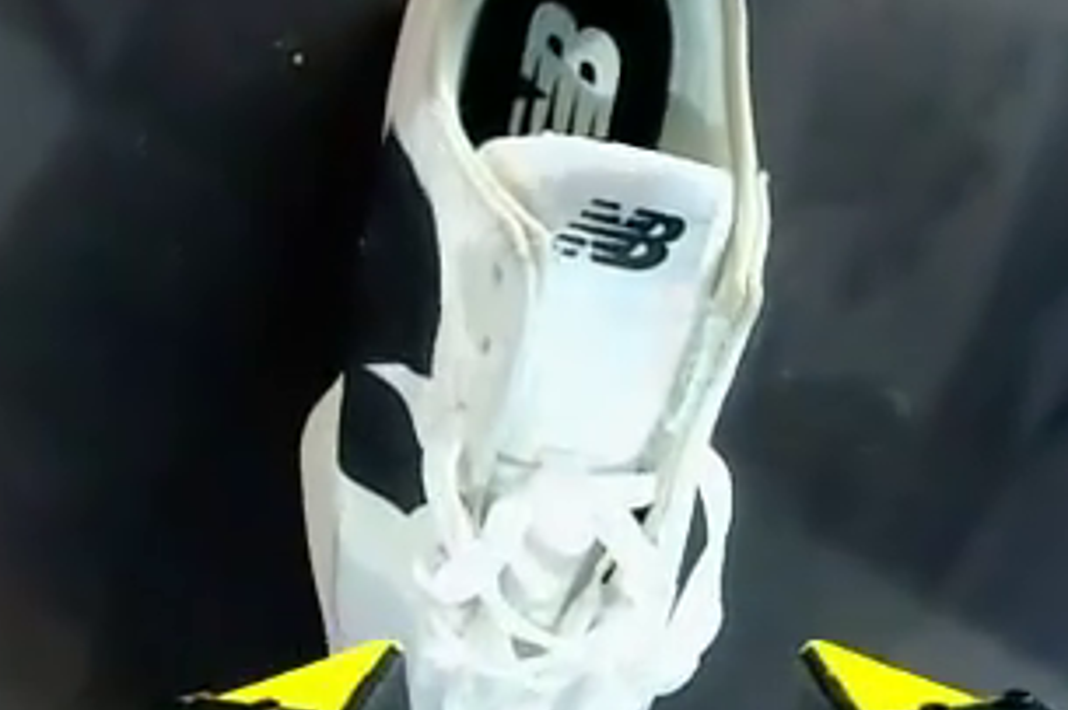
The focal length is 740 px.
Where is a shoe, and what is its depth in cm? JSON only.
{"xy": [519, 484], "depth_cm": 13.1}
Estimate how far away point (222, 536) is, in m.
0.216
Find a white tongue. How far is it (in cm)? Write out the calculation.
Location: (635, 218)
Edges: (572, 457), (611, 144)
Apparent span = √((611 - 572)² + (457 - 144)²) = 315 px
Real span ≈ 5.5 cm
Distance from the camera = focal length · real span / apparent span = 740 · 5.5 / 315 = 12.9 cm
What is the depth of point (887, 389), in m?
0.279
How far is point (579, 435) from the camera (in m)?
0.132
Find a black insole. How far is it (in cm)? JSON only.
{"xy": [572, 43], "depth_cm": 19.7}
